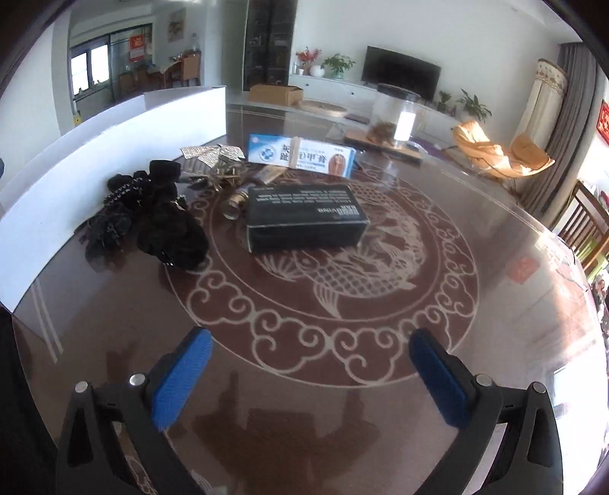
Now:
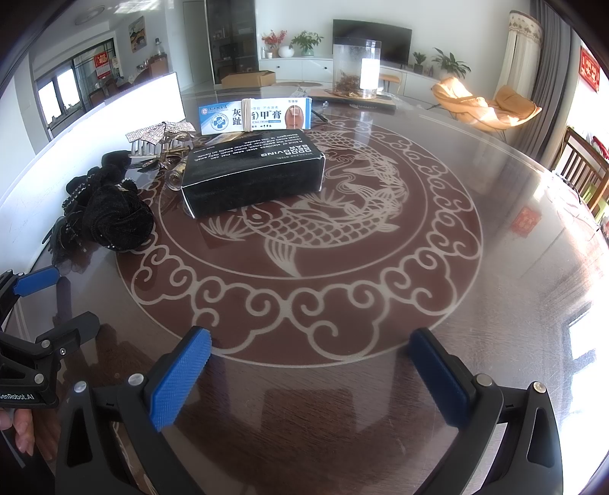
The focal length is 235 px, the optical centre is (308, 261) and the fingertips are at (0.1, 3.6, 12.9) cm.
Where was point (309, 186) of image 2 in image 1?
[350, 241]
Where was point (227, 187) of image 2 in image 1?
[287, 234]
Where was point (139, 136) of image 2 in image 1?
[195, 153]
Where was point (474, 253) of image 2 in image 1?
[469, 312]
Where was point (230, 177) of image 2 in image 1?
[293, 227]
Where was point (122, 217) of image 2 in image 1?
[183, 239]
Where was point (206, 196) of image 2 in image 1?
[267, 237]
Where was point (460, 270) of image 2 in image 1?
[457, 325]
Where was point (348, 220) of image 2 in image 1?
[379, 276]
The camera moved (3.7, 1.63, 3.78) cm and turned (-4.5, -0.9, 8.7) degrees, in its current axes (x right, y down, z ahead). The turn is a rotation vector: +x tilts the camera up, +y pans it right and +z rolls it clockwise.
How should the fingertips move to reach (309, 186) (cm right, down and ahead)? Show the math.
Match in image 1: (350, 241)
Lens distortion: small
With the camera's turn undone = (350, 241) rotated by (4.5, 0.9, -8.7) degrees = (349, 216)
Shift in x = 349 − 309 = 40 px
Pixels from centre = 349 − 308 = 41 px
Depth = (focal length × move right − pixels from centre × move ahead) ÷ shift = (235 × 3.7 − 41 × 3.78) ÷ 40 = (869.5 − 154.98) ÷ 40 = 714.52 ÷ 40 = 17.9 cm
Right of the camera ≈ 0.1 cm
Down from the camera ≈ -5.9 cm
From the fingertips = (right, down, depth) − fingertips = (0.1, -5.9, 17.9) − (0.1, 3.6, 12.9) = (0.0, -9.5, 5.0) cm
Between the fingers? no
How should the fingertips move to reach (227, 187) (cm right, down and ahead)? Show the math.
Match in image 1: (287, 234)
Lens distortion: too large to triangulate
Depth by eye ≈ 14.9 cm
Right of the camera ≈ -5.6 cm
Down from the camera ≈ -5.1 cm
From the fingertips = (right, down, depth) − fingertips = (-5.6, -5.1, 14.9) − (0.1, 3.6, 12.9) = (-5.7, -8.7, 2.0) cm
Between the fingers? no
